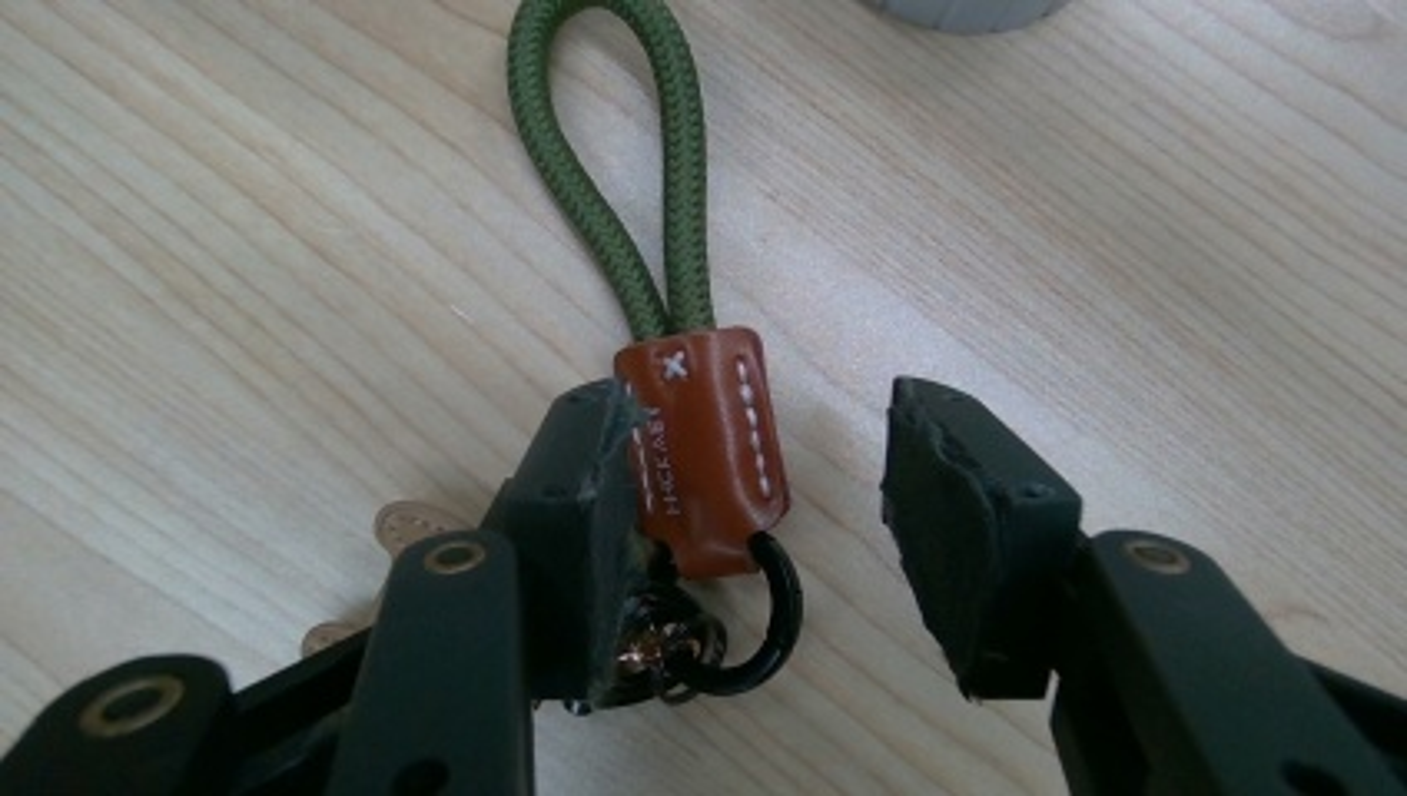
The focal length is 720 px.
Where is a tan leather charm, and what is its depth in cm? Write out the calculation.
Location: (705, 459)
Endpoints: (685, 337), (726, 575)
Size in the image = sqrt((726 - 685)^2 + (575 - 337)^2) = 242 px
Actual size ≈ 3.7 cm
Depth = focal length * actual size / size in the image = 720 * 3.7 / 242 = 11.0 cm
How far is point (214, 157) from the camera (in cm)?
12.7
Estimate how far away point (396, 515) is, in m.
0.12
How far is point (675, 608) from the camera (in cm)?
9.7
